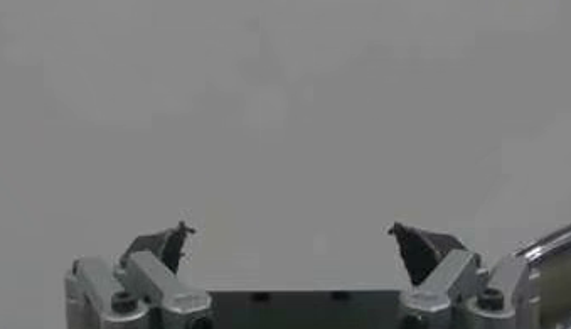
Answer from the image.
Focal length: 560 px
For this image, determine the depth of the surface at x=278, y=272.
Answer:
Approximately 65.3 cm
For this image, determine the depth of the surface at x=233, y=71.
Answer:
Approximately 62.4 cm
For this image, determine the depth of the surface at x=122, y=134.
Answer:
Approximately 63.1 cm
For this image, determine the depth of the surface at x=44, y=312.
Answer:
Approximately 65.9 cm
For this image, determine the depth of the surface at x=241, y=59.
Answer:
Approximately 62.3 cm
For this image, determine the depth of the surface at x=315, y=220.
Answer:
Approximately 64.5 cm
